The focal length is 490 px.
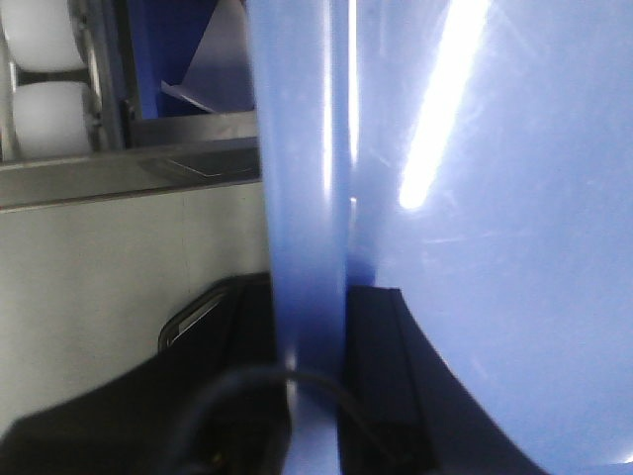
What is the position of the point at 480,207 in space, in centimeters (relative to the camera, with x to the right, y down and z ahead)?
(4.4, -0.2, 12.2)

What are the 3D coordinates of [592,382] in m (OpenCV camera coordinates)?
(0.088, 0.051, 0.151)

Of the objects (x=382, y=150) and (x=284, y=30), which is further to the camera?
(x=382, y=150)

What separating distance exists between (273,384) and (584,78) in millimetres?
96

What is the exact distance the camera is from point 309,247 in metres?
0.090

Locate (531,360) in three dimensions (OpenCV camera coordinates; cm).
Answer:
(6.7, 4.3, 14.6)

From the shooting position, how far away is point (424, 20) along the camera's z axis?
0.110 m

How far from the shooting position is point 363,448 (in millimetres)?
71

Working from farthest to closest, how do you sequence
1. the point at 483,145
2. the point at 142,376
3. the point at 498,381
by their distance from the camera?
1. the point at 498,381
2. the point at 483,145
3. the point at 142,376

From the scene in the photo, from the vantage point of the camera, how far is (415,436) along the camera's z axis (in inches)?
2.54

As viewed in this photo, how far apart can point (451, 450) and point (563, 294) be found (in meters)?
0.093

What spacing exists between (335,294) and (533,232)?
0.064 metres

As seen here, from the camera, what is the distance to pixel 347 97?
0.109m

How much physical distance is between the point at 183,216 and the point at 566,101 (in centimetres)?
81.7

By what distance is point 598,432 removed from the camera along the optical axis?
0.518 feet

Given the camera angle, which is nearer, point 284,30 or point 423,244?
point 284,30

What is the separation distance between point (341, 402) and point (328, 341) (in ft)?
0.041

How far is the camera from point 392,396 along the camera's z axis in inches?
2.91

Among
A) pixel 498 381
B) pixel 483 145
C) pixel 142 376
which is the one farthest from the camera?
pixel 498 381

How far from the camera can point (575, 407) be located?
0.504ft

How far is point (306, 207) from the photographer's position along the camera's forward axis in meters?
0.087

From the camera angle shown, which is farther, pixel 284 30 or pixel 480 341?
pixel 480 341

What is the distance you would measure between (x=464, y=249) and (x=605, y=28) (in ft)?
0.205
